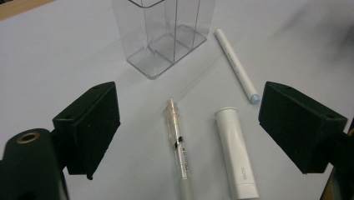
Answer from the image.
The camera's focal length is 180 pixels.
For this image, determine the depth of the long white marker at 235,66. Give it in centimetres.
The camera is 25.4 cm from the long white marker at 235,66.

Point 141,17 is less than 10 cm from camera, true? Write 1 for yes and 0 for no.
0

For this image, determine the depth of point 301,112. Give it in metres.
Looks like 0.074 m.

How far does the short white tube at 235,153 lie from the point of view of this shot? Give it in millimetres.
Its depth is about 173 mm.

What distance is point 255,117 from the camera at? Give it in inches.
Roughly 8.6 in.

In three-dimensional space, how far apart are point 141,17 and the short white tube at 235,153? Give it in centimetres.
The distance is about 15.8 cm.

